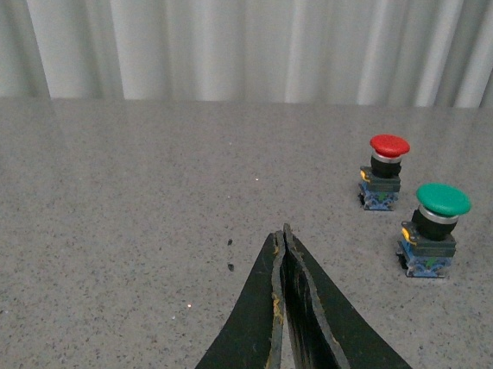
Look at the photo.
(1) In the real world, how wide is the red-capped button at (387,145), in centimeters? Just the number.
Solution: 3.6
